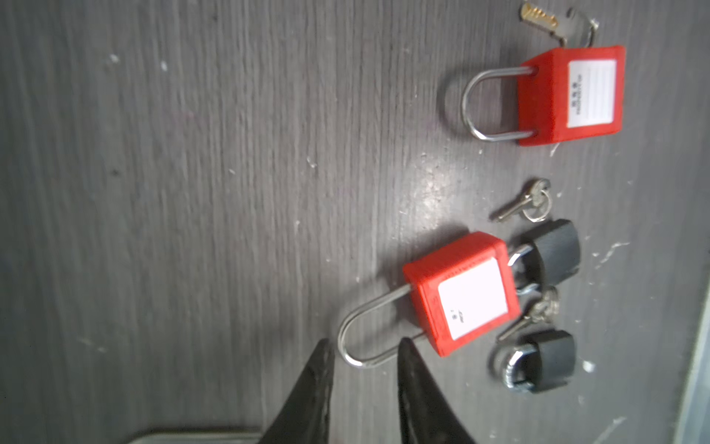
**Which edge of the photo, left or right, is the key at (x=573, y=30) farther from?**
Left

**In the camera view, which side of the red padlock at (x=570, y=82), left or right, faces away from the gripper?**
Right

